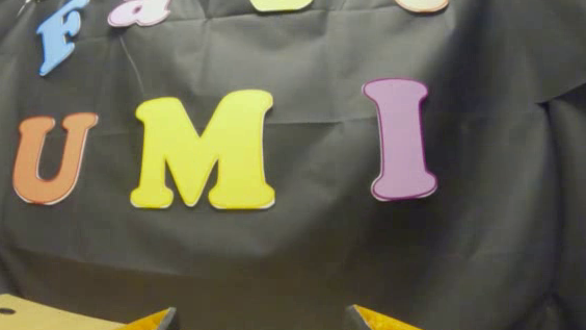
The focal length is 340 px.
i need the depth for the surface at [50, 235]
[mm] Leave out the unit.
728
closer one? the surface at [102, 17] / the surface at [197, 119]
surface at [197, 119]
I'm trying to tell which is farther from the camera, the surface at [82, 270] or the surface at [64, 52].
surface at [64, 52]
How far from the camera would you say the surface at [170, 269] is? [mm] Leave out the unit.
698
